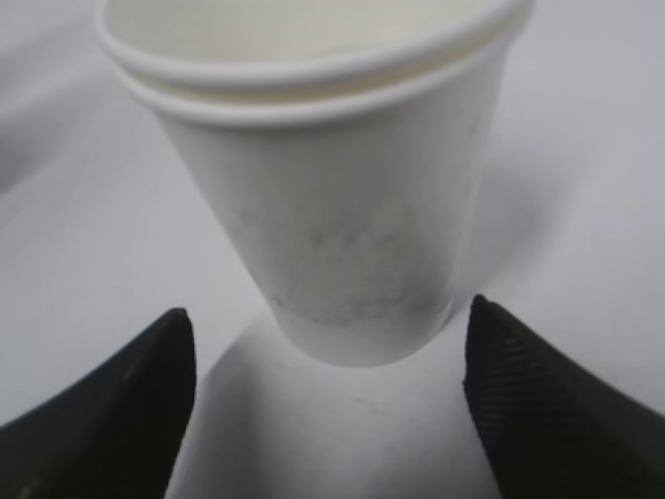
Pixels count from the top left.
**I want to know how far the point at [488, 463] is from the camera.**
11 cm

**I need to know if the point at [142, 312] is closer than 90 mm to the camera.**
nope

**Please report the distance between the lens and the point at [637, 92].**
20 cm

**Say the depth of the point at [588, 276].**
14 cm

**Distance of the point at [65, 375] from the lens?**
15 cm

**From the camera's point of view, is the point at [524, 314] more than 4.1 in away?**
yep

